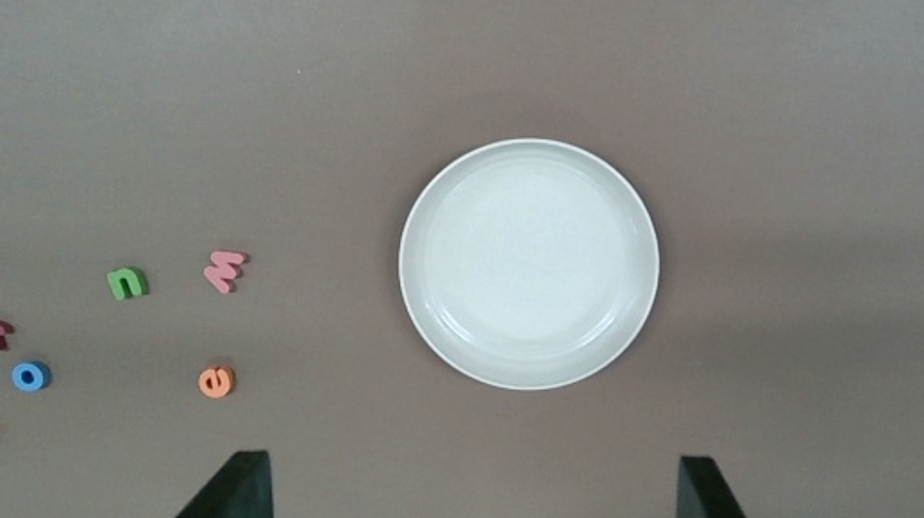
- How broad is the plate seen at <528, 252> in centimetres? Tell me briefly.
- It measures about 19.9 centimetres.
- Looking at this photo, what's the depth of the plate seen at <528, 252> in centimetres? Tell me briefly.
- 54.7 centimetres, roughly.
